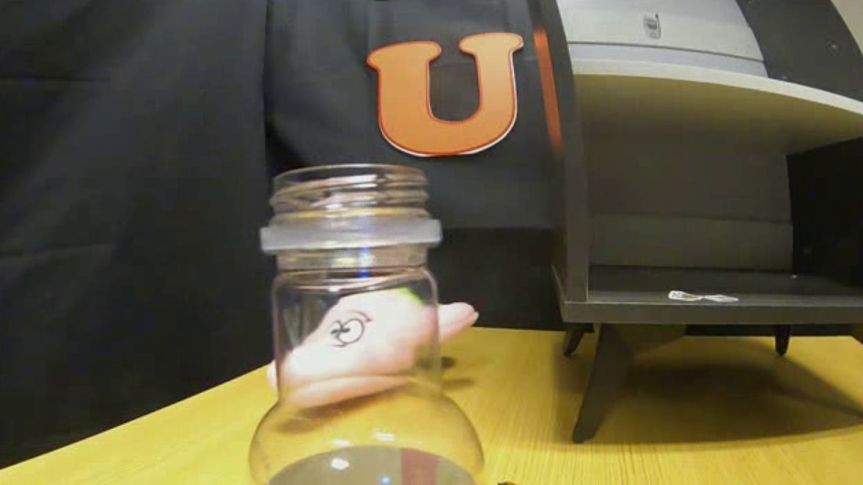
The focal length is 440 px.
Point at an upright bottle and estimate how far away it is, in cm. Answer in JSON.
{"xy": [367, 463], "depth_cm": 9.5}
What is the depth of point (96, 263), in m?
0.619
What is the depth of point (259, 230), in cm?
82.8
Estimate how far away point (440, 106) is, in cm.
68.7
